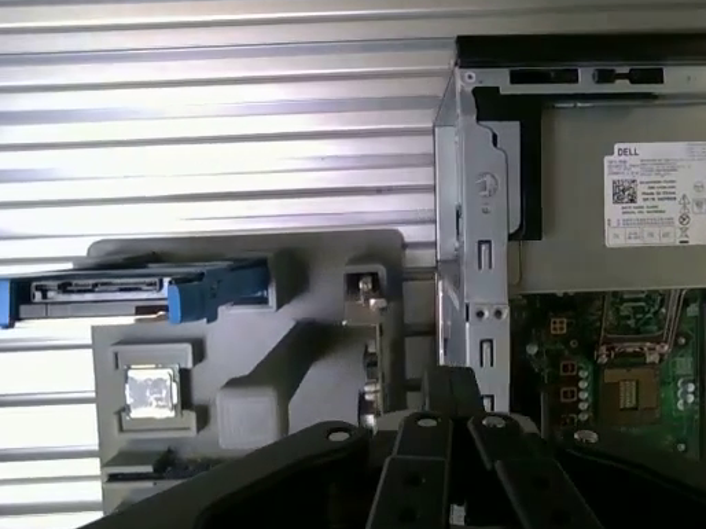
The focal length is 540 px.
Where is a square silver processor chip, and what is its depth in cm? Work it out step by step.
Position in the image: (151, 384)
Opposite edges: (125, 392), (179, 392)
Size in the image = 179 − 125 = 54 px
Actual size ≈ 3.5 cm
Depth = focal length × actual size ÷ size in the image = 540 × 3.5 ÷ 54 = 35.0 cm
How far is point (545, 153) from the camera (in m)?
0.222
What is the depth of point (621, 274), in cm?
22.5
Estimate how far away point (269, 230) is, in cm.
37.6
